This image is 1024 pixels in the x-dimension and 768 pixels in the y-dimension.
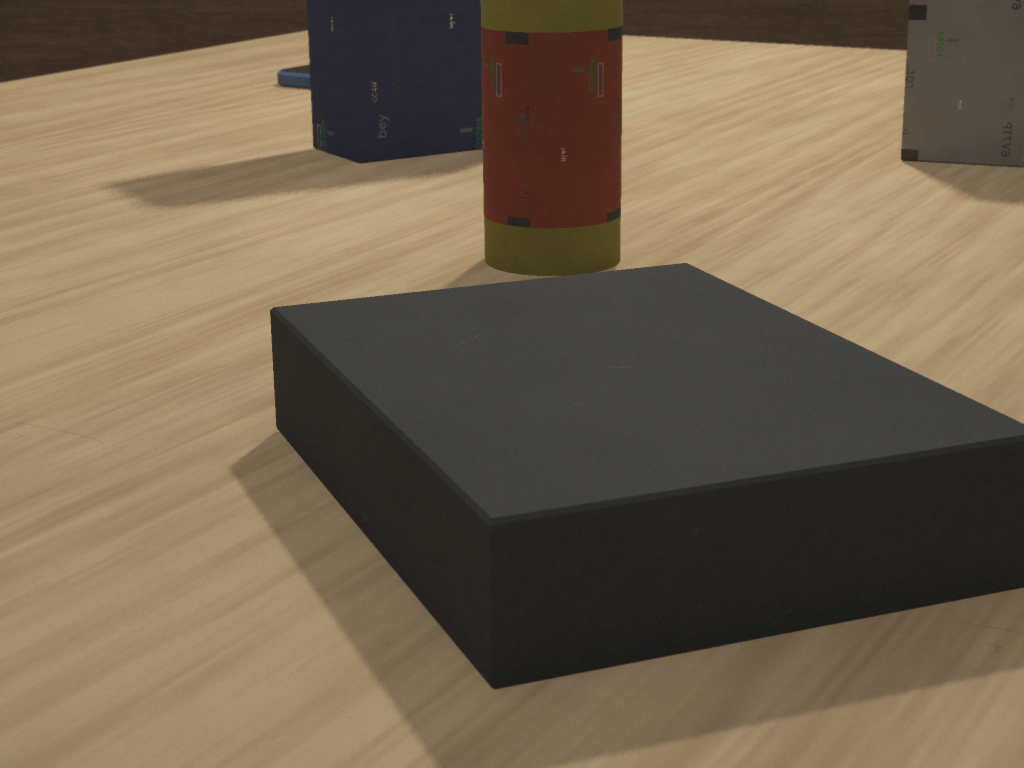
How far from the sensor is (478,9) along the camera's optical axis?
0.737 meters

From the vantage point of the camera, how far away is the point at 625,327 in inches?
14.88

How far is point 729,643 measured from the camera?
0.978 feet

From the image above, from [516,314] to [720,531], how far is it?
0.365ft

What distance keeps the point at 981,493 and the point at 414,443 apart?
9.9 centimetres

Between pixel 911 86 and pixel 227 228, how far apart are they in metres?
0.284

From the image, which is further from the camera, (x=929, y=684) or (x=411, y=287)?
(x=411, y=287)

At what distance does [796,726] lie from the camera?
0.271m

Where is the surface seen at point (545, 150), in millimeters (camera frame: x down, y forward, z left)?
(-70, 531, -10)

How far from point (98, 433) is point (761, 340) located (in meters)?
0.153

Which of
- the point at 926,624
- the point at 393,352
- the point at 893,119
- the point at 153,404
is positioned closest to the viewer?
the point at 926,624

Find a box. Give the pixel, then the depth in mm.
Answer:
[641, 465], 297 mm

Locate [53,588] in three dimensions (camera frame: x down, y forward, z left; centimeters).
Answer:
(3.7, 32.4, 8.4)

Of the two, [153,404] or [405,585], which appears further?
[153,404]

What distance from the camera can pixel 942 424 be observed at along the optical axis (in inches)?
12.41

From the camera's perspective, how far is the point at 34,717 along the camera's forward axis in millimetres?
277

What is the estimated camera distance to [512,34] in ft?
1.720

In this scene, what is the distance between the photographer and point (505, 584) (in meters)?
0.278
